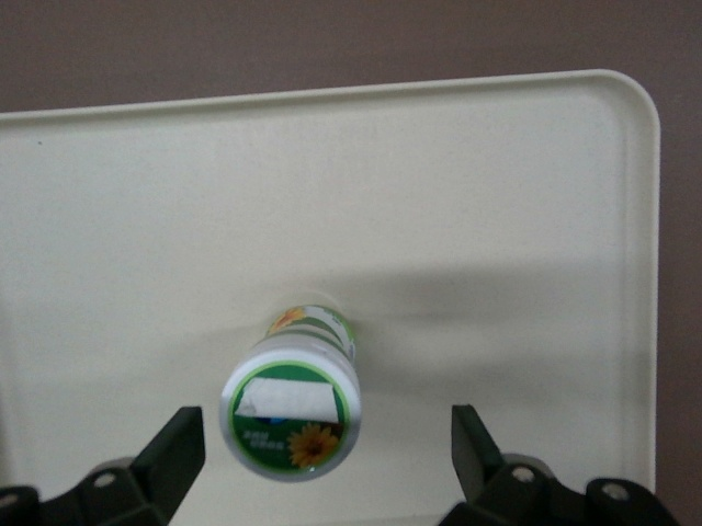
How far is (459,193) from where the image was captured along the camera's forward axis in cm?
23.3

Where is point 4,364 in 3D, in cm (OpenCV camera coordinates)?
(-20.1, 5.8, 24.0)

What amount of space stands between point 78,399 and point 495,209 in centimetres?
26.3

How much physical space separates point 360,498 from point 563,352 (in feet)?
0.490

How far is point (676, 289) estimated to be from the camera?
0.244 metres

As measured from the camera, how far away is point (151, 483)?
10.5 cm

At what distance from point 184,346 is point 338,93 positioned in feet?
0.538

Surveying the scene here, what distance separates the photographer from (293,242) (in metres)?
0.235

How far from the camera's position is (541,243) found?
0.778 feet

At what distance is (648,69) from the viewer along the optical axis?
0.748 ft

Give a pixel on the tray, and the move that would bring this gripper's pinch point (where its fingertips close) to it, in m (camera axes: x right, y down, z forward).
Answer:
[494, 218], offset (0.087, -0.078, 0.080)

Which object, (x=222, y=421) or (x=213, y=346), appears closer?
(x=222, y=421)

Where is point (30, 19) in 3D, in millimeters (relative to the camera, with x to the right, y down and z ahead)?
(-170, -128, 219)

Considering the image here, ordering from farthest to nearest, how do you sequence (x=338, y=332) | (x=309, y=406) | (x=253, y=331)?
(x=253, y=331)
(x=338, y=332)
(x=309, y=406)

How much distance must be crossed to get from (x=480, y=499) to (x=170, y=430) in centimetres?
8.5

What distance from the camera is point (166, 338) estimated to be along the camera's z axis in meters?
0.240

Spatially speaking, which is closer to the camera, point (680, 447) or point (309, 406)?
point (309, 406)

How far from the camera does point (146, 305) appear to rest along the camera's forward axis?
0.779ft
